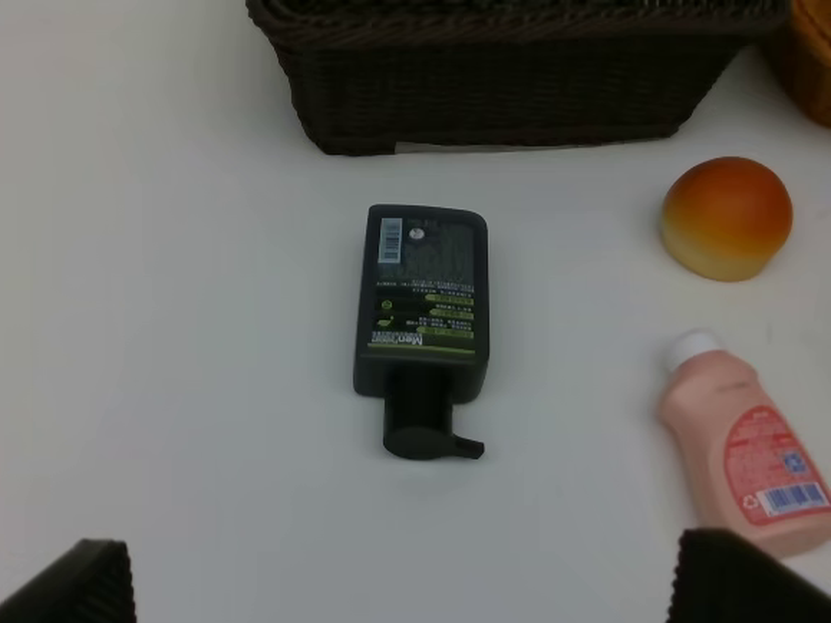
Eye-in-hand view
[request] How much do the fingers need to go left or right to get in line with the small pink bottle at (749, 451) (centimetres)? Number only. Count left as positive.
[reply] -16.1
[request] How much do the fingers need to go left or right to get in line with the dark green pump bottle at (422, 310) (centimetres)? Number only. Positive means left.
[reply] -1.9
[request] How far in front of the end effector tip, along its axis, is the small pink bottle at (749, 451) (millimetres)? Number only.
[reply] 234
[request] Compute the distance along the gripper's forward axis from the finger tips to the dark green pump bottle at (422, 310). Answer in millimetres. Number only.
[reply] 289
